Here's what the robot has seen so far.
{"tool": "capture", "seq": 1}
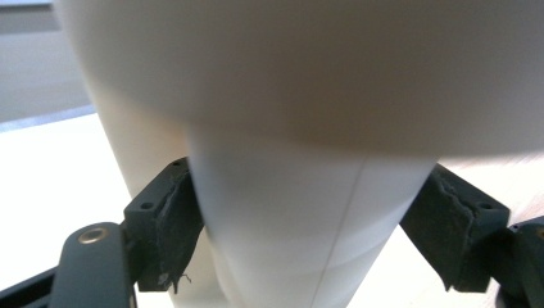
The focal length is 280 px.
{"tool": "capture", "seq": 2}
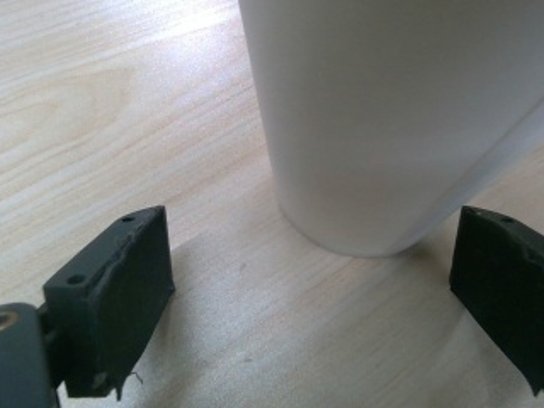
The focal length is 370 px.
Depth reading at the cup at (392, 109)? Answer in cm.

5.6 centimetres

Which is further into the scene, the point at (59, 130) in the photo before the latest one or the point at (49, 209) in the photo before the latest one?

the point at (59, 130) in the photo before the latest one

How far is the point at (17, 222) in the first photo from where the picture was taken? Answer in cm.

24.0 centimetres

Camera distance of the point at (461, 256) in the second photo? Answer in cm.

8.8 centimetres

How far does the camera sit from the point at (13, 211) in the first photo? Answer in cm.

25.1 centimetres

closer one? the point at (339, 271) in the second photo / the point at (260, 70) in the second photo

the point at (260, 70) in the second photo

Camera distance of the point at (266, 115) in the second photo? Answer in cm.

7.2 centimetres

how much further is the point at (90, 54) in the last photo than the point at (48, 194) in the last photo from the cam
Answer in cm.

3.2 centimetres

